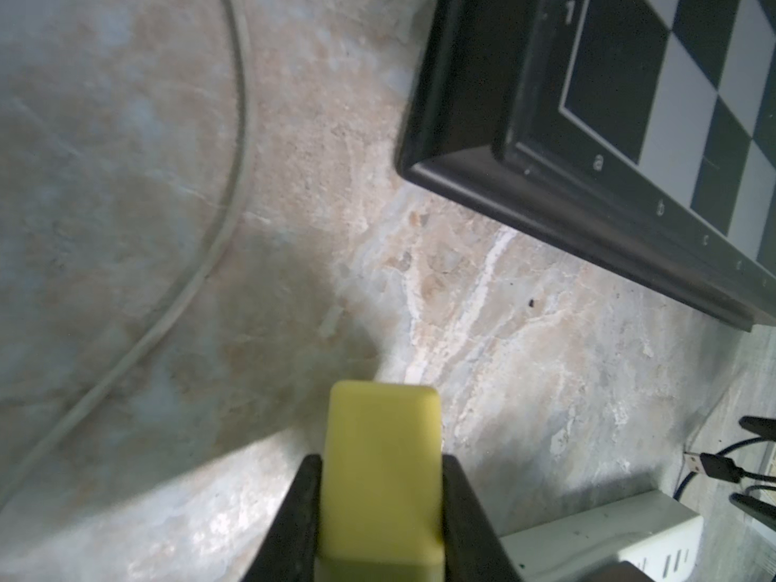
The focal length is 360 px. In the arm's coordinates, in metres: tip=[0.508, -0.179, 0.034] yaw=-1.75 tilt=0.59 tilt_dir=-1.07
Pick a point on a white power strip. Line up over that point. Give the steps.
White power strip: pixel (644, 530)
Spot straight below the gripper: (375, 471)
Error right in the picture ≈ 0.162 m
Error up in the picture ≈ -0.087 m
Picture right, in the arm's axes = (cos(yaw), sin(yaw)) = (cos(-1.75), sin(-1.75)) = (-0.178, -0.984)
Picture up, in the arm's axes = (-sin(yaw), cos(yaw)) = (0.984, -0.178)
Move = error right × picture right + error up × picture up = 0.162 × (-0.178, -0.984) + (-0.087) × (0.984, -0.178) = (-0.114, -0.144) m
New position = tip + move = (0.508, -0.179) + (-0.114, -0.144) = (0.394, -0.323) m
Distance to move = √((-0.114)² + (-0.144)²) = 0.184 m
Lined up before the move (within 0.02 m)? 0.184 ≥ 0.02, so no
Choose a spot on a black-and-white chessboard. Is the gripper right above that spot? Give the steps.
Black-and-white chessboard: pixel (711, 104)
Spot straight below the gripper: (375, 471)
Error right in the picture ≈ 0.125 m
Error up in the picture ≈ 0.101 m
Picture right, in the arm's axes = (cos(yaw), sin(yaw)) = (cos(-1.75), sin(-1.75)) = (-0.178, -0.984)
Picture up, in the arm's axes = (-sin(yaw), cos(yaw)) = (0.984, -0.178)
Move = error right × picture right + error up × picture up = 0.125 × (-0.178, -0.984) + 0.101 × (0.984, -0.178) = (0.077, -0.141) m
New position = tip + move = (0.508, -0.179) + (0.077, -0.141) = (0.585, -0.320) m
Distance to move = √(0.077² + (-0.141)²) = 0.161 m
Lined up (within 0.02 m)? 0.161 ≥ 0.02, so no
